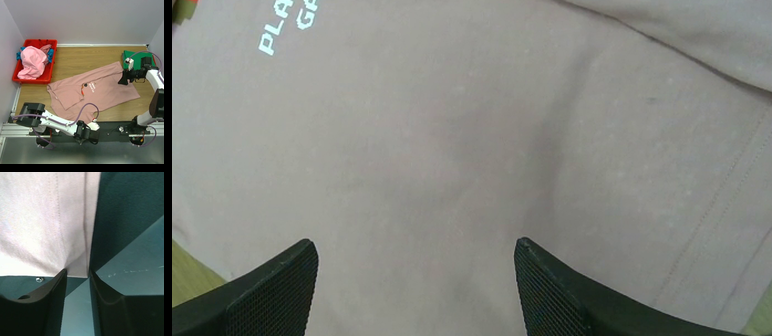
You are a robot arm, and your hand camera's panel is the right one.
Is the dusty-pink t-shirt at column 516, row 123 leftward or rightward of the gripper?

Right.

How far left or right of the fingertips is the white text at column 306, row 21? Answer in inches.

Left by 2.9 inches.

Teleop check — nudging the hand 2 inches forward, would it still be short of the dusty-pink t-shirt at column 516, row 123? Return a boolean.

True

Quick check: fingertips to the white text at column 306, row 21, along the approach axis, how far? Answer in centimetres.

18.8 centimetres.

